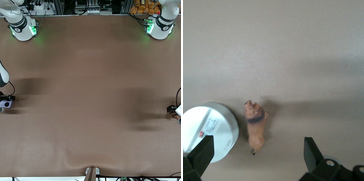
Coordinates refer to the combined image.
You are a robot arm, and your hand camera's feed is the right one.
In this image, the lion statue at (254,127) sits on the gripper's left.
